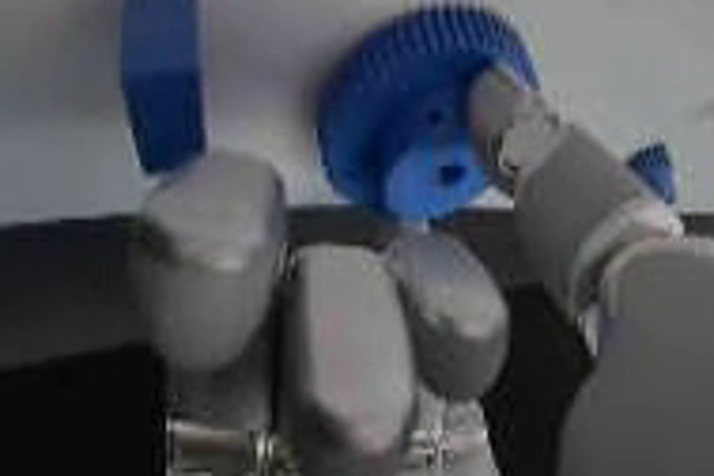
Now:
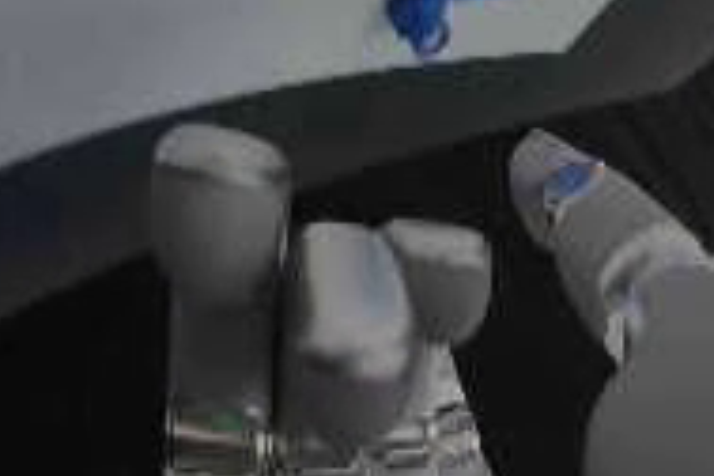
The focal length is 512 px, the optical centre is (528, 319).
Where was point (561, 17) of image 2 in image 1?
out of view
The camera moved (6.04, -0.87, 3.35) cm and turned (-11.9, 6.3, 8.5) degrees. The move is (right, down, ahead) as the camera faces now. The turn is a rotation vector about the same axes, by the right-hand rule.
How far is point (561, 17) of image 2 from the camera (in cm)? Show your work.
Same point in image 1: out of view, so can't triangulate
Depth by eye ~ 27.0 cm
